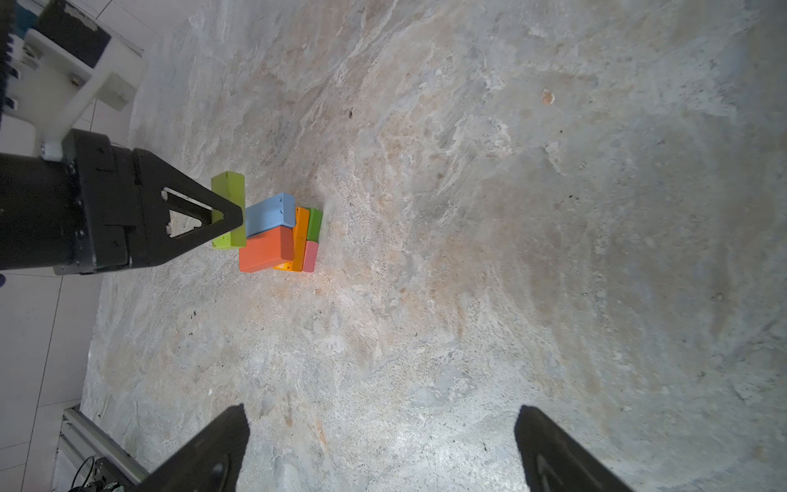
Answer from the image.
(1) In camera terms, the target is the lime-green block at (228, 187): what left/right, up/down and forward/back move should the orange slab at (301, 229) make to get there?
Solution: 5.4 cm to the left / 3.0 cm up / 3.1 cm back
(2) With the gripper held fixed, is a leftward move what the pink block at (311, 256) needs to line up with it? (Y/N)
Solution: N
(3) Would going 40 cm forward leave the gripper's fingertips short of the pink block at (311, 256)? (Y/N)
Solution: N
(4) Along the horizontal axis, is the end effector left of the red-orange brick at (267, 249)? (Y/N)
Solution: N
(5) To be centred horizontally in the shot, must the blue brick at (270, 215) move to the right or to the left?
Solution: right
